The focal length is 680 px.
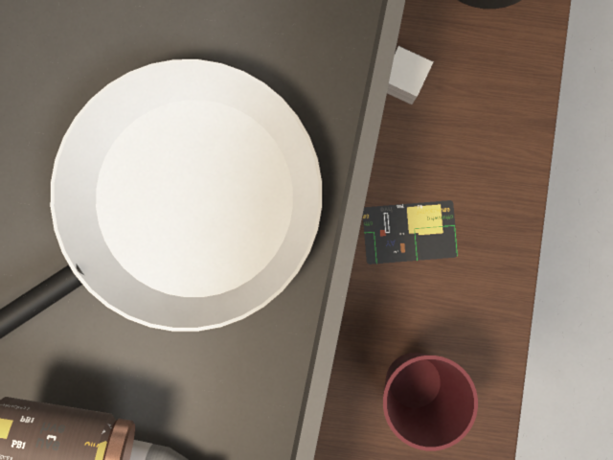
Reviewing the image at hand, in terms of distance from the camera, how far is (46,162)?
2.118ft

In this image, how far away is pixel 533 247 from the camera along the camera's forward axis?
2.096 ft

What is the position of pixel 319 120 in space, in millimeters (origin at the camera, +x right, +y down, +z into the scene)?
(12, -104, 643)

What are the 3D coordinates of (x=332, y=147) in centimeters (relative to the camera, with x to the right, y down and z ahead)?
(2.5, -7.8, 64.2)

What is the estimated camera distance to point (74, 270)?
59.6 centimetres

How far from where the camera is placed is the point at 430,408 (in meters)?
0.620

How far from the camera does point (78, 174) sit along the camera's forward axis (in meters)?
0.620

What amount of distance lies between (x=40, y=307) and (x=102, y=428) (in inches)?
4.92

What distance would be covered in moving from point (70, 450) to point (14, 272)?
0.648 feet

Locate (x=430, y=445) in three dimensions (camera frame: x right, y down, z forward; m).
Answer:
(0.100, 0.173, 0.548)

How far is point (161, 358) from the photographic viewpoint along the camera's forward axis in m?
0.638

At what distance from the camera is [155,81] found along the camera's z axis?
24.25 inches

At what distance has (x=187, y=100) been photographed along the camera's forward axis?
25.25 inches

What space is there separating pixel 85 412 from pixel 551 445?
1.296 m

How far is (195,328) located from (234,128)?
0.189 meters

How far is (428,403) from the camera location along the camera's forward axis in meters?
0.631

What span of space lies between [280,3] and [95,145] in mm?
219

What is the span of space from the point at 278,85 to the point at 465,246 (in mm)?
234
